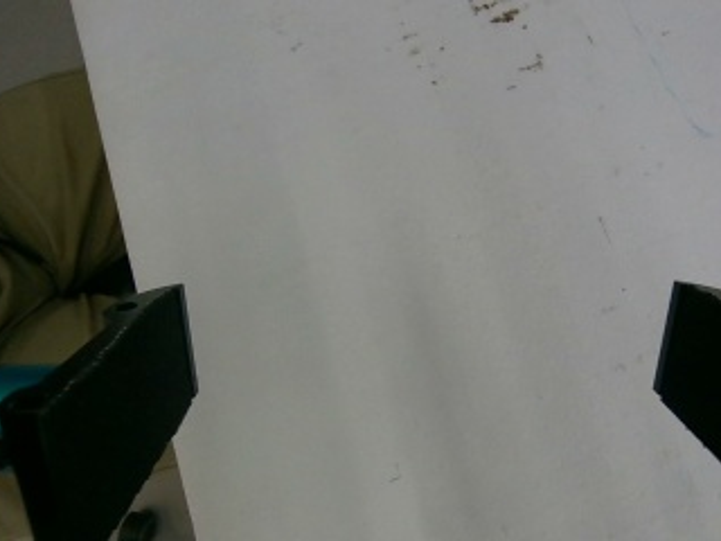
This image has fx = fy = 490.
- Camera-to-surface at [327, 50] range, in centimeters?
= 27.8
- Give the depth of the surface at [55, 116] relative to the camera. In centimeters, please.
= 43.4
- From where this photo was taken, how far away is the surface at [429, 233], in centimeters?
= 25.1
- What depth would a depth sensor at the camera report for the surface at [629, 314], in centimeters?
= 23.1
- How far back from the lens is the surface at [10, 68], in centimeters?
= 113.5
